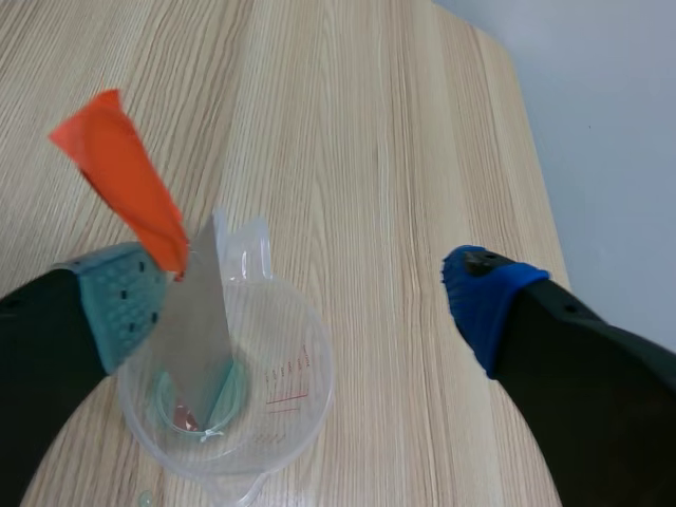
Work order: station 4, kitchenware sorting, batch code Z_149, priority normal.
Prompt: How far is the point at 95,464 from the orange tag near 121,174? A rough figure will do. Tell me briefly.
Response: Best guess: 19 cm.

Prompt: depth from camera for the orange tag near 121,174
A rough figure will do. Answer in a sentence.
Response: I'd say 9 cm.

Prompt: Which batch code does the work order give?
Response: Z_149

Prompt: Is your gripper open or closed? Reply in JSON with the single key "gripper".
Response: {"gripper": "open"}

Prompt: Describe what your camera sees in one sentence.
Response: A clear plastic measuring cup with a flat grey piece and something teal in it stands on a light wood-grain table, with a bright orange strip above it and two dark gripper fingers with blue and teal tips at the sides.

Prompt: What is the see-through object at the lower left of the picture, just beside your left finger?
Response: A clear plastic measuring cup

